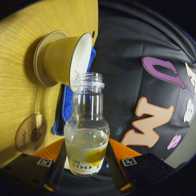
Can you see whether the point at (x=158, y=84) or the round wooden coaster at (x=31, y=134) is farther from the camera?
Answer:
The point at (x=158, y=84).
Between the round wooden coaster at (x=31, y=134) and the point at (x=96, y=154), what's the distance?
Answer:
13.0 cm.
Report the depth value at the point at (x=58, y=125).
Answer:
22.8 cm.
